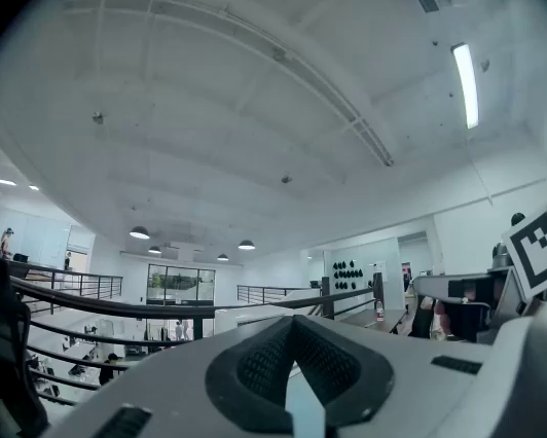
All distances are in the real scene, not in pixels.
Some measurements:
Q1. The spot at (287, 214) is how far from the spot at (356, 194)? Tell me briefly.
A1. About 2.18 metres apart.

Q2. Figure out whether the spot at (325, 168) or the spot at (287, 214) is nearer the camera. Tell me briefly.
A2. the spot at (325, 168)

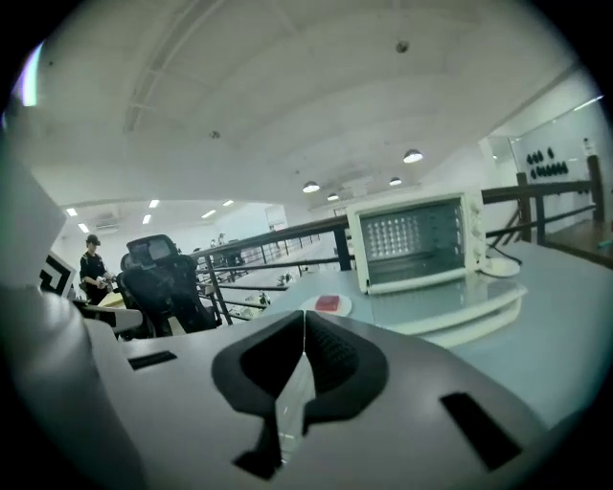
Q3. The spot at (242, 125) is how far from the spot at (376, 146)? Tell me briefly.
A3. About 3.63 metres apart.

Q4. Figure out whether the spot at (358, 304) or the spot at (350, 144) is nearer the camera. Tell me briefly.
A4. the spot at (358, 304)

